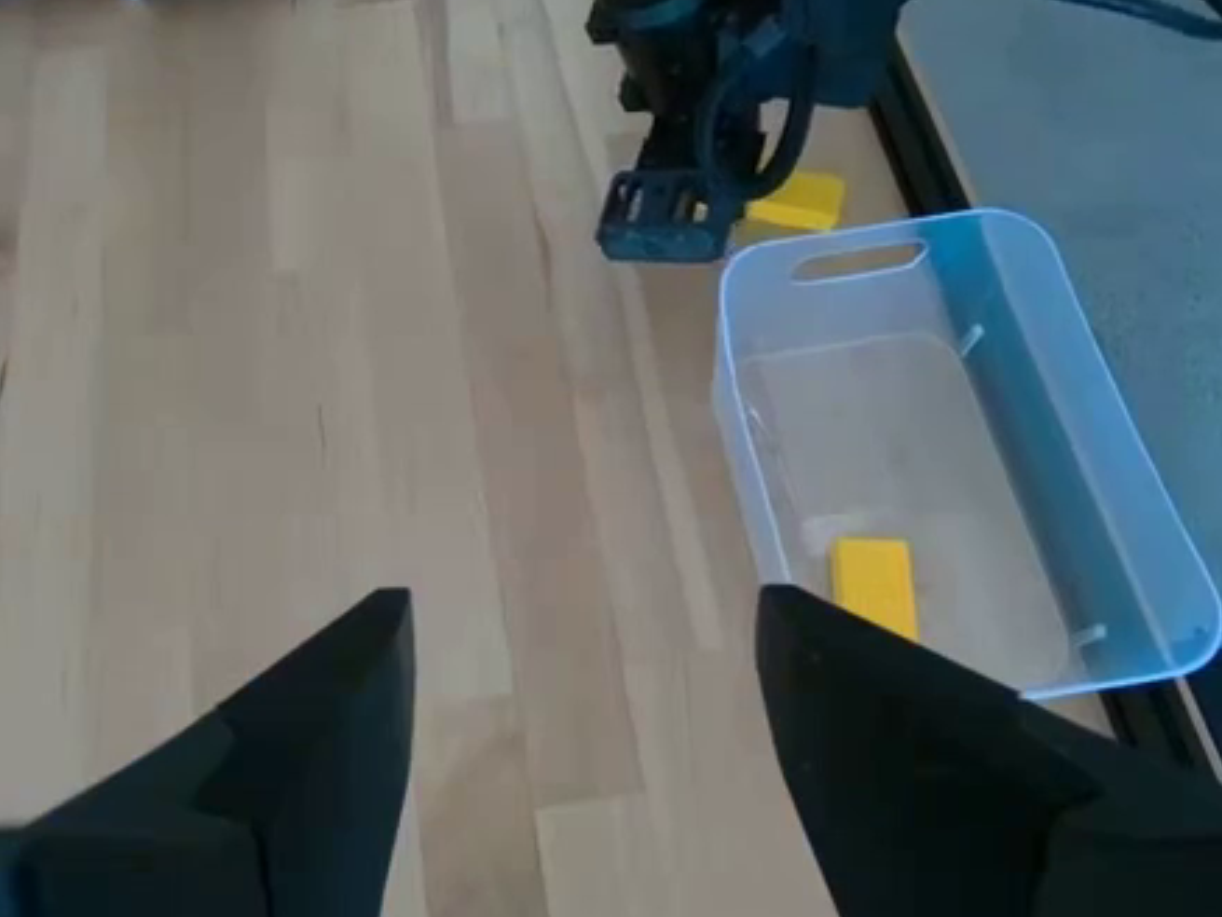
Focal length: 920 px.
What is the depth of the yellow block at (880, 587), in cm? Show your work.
Actual size ≈ 3.4 cm
Edges: (833, 592), (914, 584)
Size in pixels = √((914 - 833)² + (592 - 584)²) = 81 px
Depth = focal length · actual size / size in pixels = 920 · 3.4 / 81 = 38.6 cm
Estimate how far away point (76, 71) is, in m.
0.545
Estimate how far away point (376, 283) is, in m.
0.475
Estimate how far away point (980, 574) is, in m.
0.399
